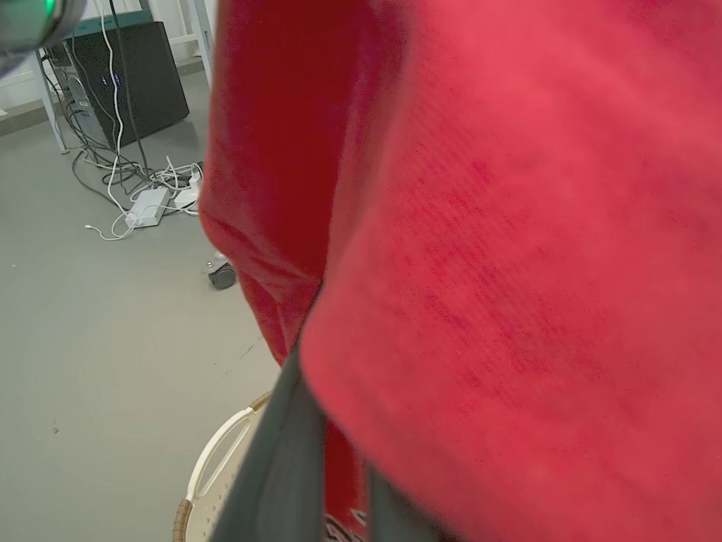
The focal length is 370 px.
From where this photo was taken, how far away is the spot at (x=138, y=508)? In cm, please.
about 51.5 cm
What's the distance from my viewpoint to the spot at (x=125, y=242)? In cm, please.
about 104.4 cm
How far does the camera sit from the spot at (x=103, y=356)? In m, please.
about 0.734 m
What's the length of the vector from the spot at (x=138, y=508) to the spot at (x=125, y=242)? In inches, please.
about 30.4 in
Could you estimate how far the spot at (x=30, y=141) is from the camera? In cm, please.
about 176.8 cm
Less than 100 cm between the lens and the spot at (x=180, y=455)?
yes
